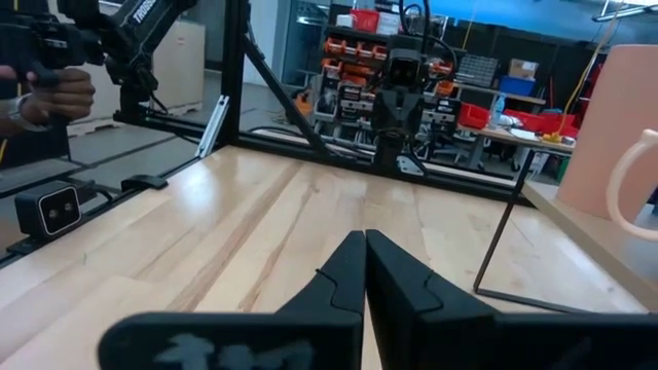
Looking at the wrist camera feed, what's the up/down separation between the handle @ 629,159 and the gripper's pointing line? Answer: Up 0.2 inches
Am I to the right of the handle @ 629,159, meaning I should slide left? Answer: No
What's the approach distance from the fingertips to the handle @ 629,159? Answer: About 3.1 inches
